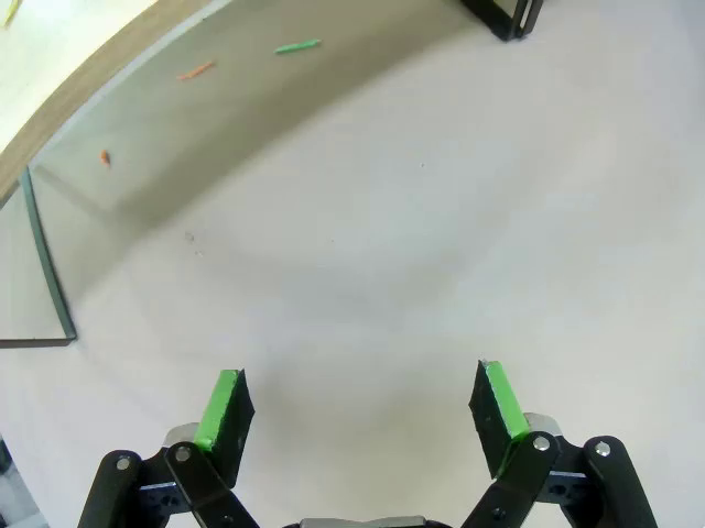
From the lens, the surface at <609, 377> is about 21.4 centimetres away.
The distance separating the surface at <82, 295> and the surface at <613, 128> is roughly 41.7 centimetres.
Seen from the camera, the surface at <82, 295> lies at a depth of 26.7 centimetres.
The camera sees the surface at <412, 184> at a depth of 24.1 centimetres.
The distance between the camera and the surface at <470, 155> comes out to 23.7 centimetres.
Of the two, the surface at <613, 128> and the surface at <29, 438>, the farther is the surface at <29, 438>.
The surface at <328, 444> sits 23.4 centimetres from the camera.
